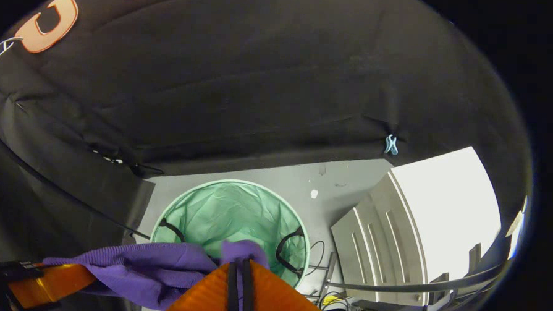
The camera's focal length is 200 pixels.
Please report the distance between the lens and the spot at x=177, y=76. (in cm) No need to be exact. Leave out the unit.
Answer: 53
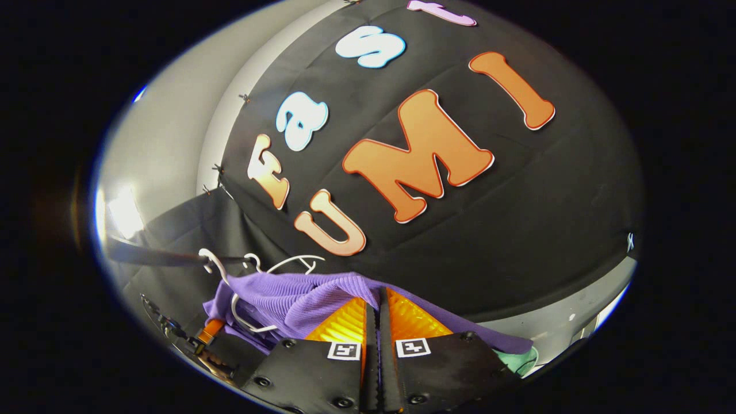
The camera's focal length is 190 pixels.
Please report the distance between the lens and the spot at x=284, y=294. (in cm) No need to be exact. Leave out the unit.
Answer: 16
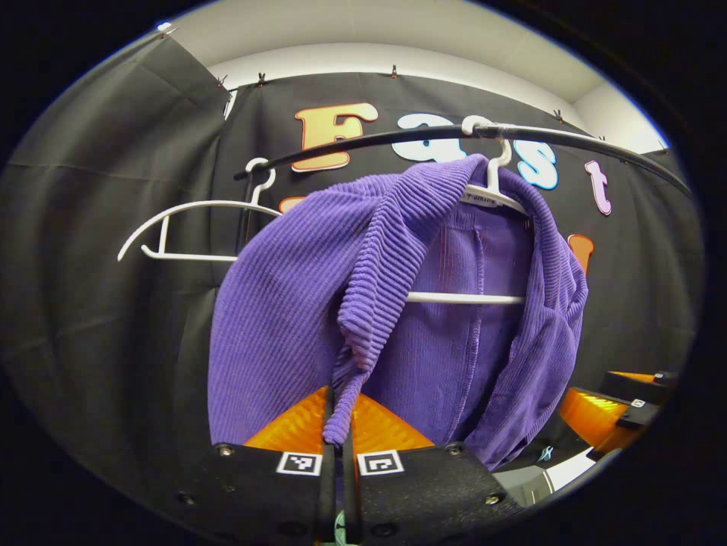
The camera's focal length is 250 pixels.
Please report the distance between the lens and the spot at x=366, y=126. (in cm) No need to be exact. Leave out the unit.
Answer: 63
